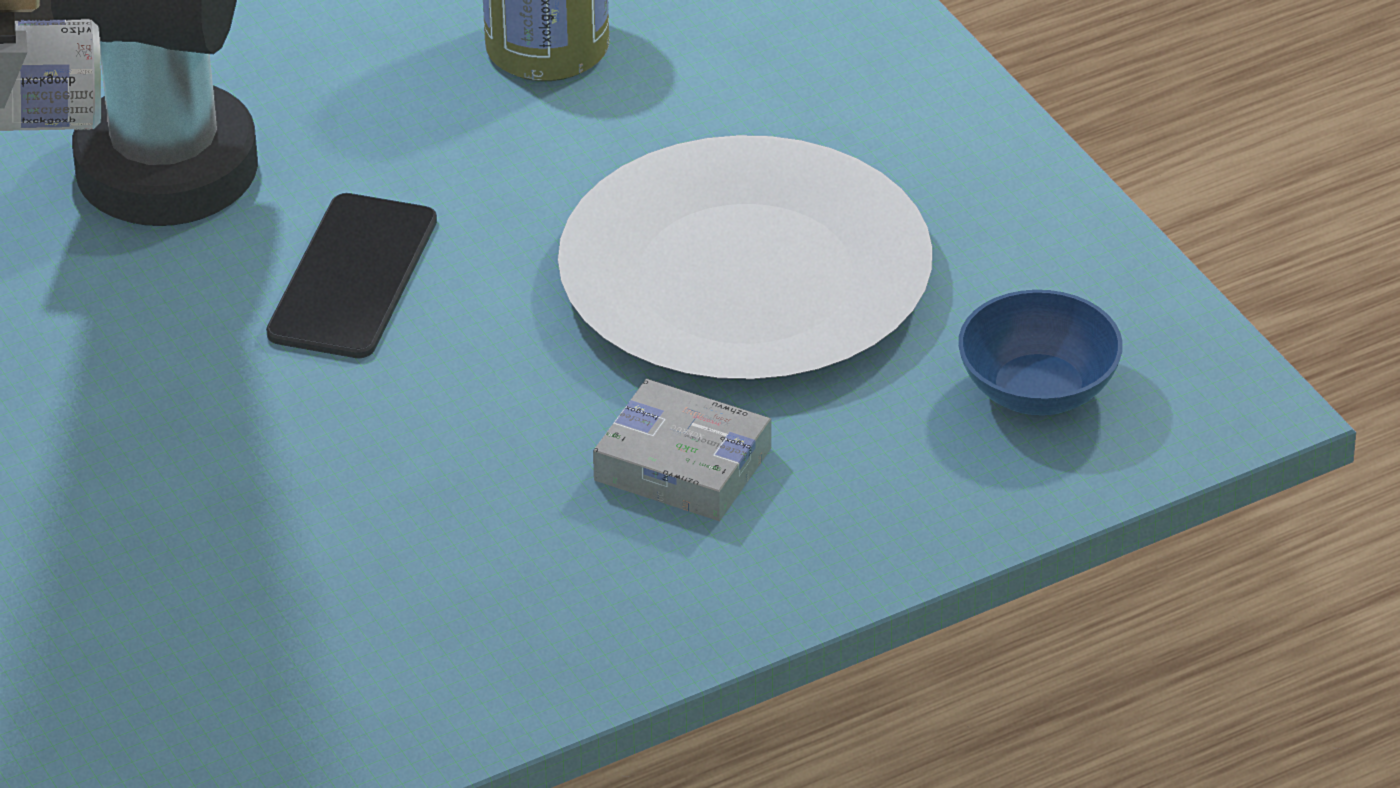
Question: What's the range from the camera to pixel (703, 428) in m?
Answer: 3.32 m

Question: What's the range from the camera to the box located at (682, 449) in m?
Answer: 3.30 m

Question: What's the range from the camera to the bowl located at (1040, 350) in m?
Answer: 3.40 m

Question: What's the range from the camera to the phone located at (352, 275) in m?
Answer: 3.46 m

Question: What's the range from the camera to the plate located at (745, 256) in m?
Answer: 3.48 m

Question: What's the range from the camera to pixel (109, 255) in m?
Answer: 3.49 m

Question: Can you measure pixel (558, 24) to the phone located at (352, 275) in m?
Answer: 0.25 m

